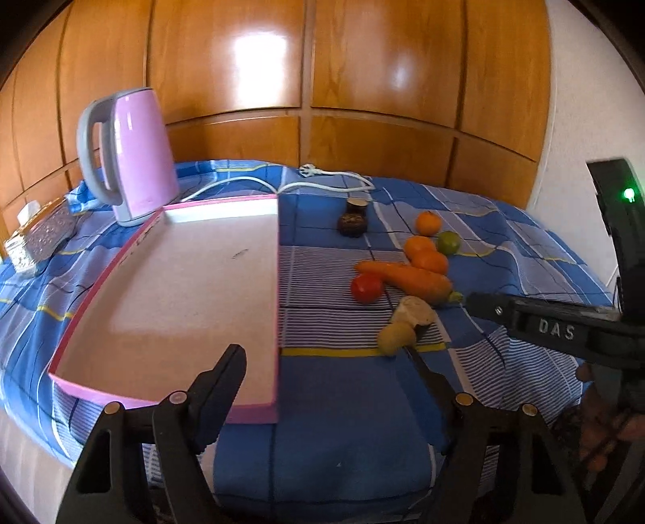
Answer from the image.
**Question:** Nearer to camera: the pink kettle, or the carrot at pixel (424, 284)?
**Answer:** the carrot

**Question:** Work out how far the tomato is from the camera's viewpoint.
**Answer:** 21.2 cm

**Question:** Am I right that the tomato is wider than 7 cm? (Y/N)
**Answer:** N

**Question:** From where this photo was taken, how far away is the pink tray?
**Answer:** 22.1 cm

